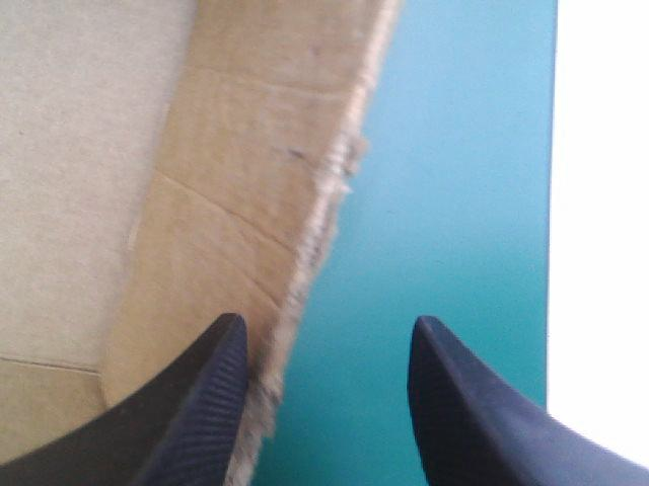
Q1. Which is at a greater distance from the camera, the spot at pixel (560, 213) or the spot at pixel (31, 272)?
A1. the spot at pixel (560, 213)

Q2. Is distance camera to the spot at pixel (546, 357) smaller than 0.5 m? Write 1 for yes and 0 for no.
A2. 1

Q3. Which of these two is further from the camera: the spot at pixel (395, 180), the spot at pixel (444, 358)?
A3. the spot at pixel (395, 180)

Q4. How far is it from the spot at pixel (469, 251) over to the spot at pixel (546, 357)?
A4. 0.072 m

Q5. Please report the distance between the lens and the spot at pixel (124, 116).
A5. 0.196 m

